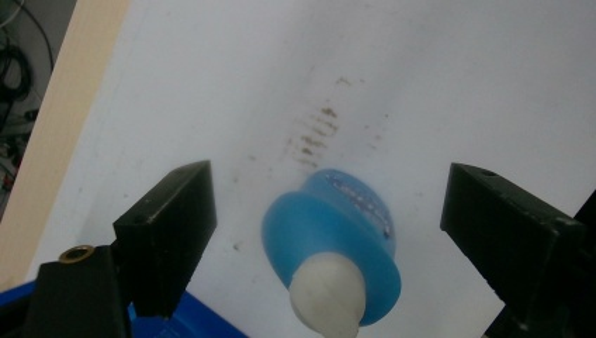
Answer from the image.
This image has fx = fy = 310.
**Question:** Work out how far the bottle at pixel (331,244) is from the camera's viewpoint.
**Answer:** The camera is 14.5 centimeters from the bottle at pixel (331,244).

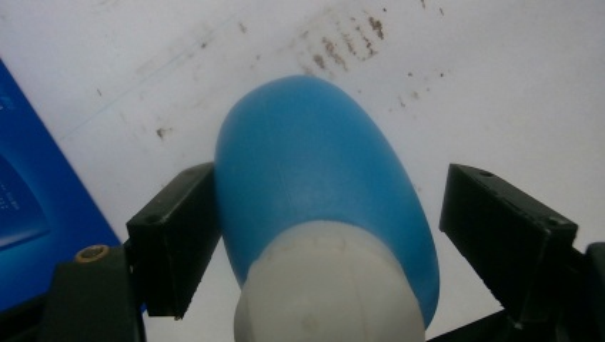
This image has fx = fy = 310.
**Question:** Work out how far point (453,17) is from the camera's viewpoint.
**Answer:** The camera is 20.7 centimeters from point (453,17).

